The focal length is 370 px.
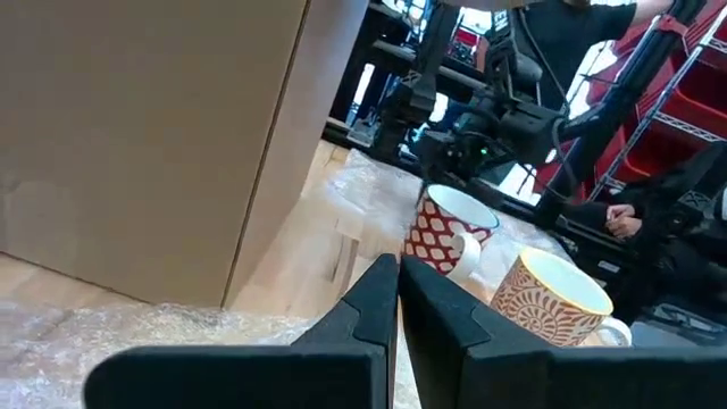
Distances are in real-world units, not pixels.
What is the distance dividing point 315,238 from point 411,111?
0.371 m

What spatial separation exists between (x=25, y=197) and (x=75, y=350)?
0.100 m

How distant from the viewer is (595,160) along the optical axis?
70.0cm

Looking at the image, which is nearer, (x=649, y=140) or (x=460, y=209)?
(x=460, y=209)

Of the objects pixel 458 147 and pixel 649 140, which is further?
pixel 649 140

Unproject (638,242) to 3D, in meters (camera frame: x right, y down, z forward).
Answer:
(0.611, 0.077, 0.817)

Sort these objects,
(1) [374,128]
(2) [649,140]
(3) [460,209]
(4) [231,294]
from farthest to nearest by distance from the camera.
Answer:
(2) [649,140]
(1) [374,128]
(3) [460,209]
(4) [231,294]

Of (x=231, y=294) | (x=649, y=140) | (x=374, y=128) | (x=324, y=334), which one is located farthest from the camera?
(x=649, y=140)

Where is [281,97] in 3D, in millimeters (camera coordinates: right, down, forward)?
(-43, -56, 184)

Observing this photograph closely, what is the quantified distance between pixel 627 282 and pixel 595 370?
3.076 ft

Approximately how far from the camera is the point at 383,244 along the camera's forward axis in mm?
452

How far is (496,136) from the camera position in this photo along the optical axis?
50.4 centimetres

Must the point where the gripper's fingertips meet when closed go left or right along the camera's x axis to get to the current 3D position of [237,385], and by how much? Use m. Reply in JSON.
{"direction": "left", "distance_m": 0.022}

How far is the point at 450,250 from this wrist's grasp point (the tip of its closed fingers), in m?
0.254

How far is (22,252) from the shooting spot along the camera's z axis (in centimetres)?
24.7

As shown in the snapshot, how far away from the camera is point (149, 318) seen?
0.246 metres

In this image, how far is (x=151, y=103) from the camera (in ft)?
0.606

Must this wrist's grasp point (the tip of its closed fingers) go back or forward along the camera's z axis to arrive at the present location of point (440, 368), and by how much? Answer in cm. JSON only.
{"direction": "back", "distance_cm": 4.3}

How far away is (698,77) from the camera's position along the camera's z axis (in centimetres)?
142.9

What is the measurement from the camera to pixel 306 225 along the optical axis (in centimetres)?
42.4

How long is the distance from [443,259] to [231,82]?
255 millimetres

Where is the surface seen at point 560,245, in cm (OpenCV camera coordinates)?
(38.7, 7.5, 73.0)

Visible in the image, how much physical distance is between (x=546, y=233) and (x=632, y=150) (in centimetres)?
121.3

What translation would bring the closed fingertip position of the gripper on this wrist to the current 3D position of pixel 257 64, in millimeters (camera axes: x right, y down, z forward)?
(-61, -86, 61)

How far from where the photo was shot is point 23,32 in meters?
0.181

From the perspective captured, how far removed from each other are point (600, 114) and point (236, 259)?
0.700 metres
